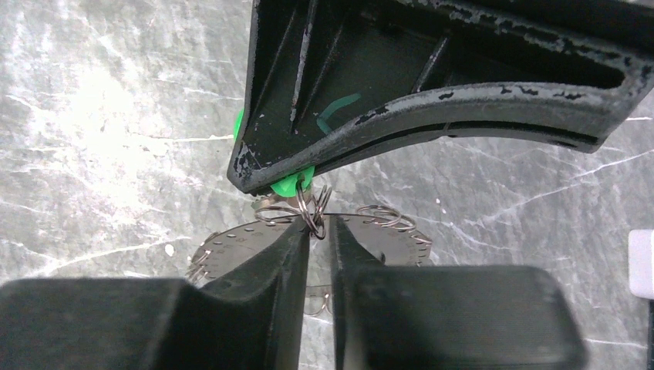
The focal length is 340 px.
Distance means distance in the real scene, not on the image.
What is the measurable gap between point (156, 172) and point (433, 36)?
236 mm

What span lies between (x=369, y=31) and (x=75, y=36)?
27.5 cm

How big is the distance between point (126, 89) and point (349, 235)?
23.8cm

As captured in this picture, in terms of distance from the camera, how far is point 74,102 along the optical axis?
0.819ft

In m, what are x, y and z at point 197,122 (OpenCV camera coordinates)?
(-0.109, -0.049, 0.268)

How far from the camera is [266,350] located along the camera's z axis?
61 mm

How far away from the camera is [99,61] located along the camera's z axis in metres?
0.259

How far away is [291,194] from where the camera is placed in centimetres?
12.3

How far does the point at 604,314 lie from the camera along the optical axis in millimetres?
326

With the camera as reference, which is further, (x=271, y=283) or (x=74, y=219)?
(x=74, y=219)

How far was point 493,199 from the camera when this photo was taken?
1.045ft

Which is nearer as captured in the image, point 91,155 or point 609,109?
point 609,109

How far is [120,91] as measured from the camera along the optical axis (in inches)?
10.17

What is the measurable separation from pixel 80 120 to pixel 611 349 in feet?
1.673

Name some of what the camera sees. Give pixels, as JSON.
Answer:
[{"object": "keyring", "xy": [312, 210]}]

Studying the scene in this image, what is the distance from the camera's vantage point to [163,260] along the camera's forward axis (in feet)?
0.805

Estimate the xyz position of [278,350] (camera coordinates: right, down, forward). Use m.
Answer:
(-0.011, 0.034, 0.068)

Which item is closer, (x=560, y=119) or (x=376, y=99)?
(x=560, y=119)
